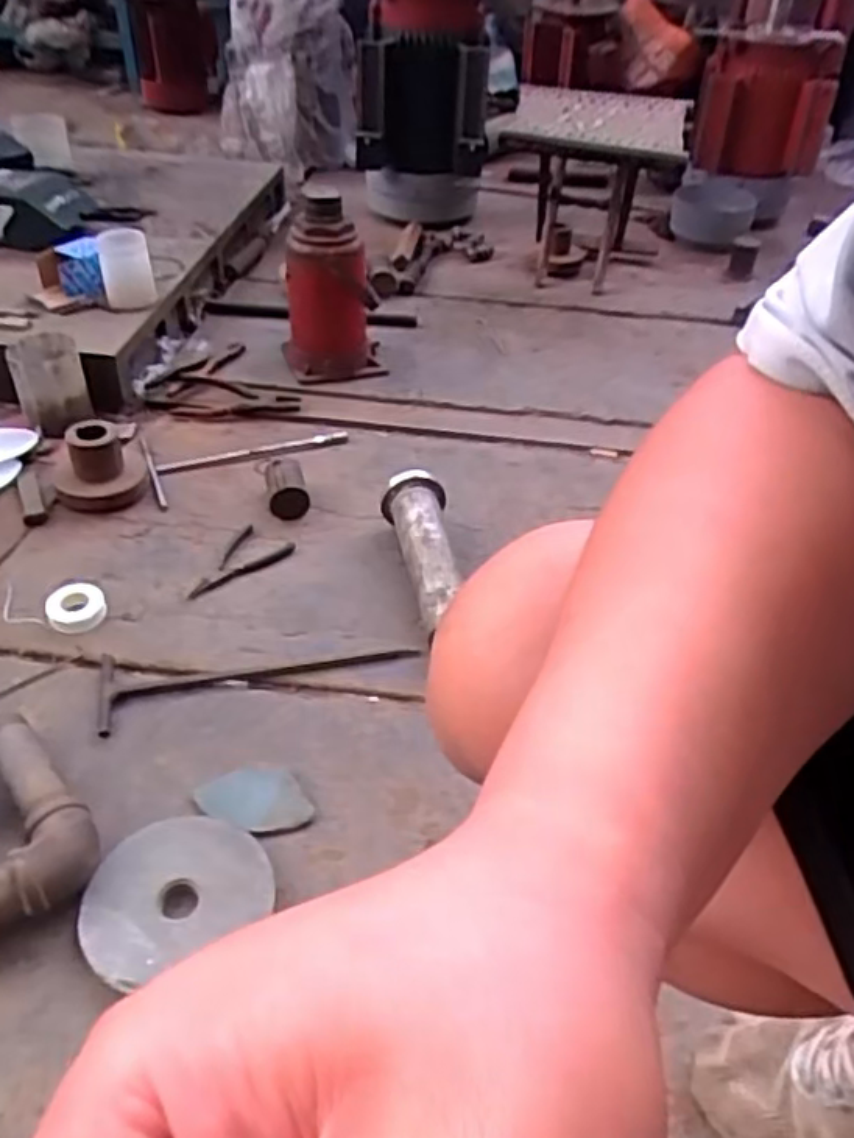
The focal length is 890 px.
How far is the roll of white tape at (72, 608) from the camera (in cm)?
104.1
